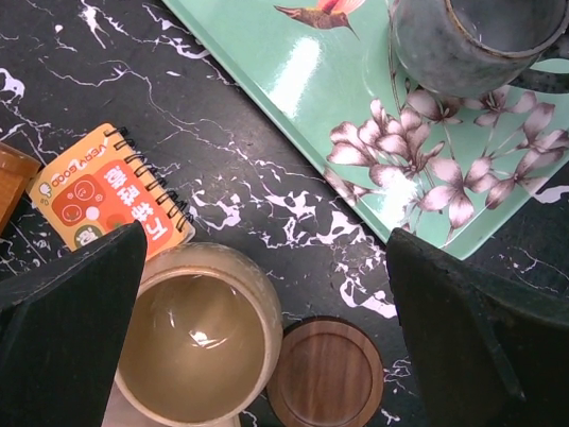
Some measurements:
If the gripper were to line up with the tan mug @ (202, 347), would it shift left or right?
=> left
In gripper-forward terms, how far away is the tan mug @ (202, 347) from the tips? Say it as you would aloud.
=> two centimetres
